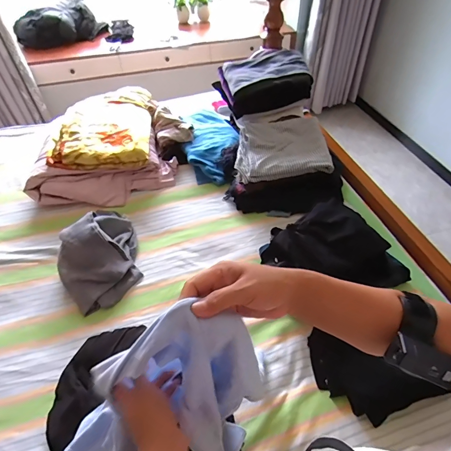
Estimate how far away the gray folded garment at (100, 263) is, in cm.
98.6
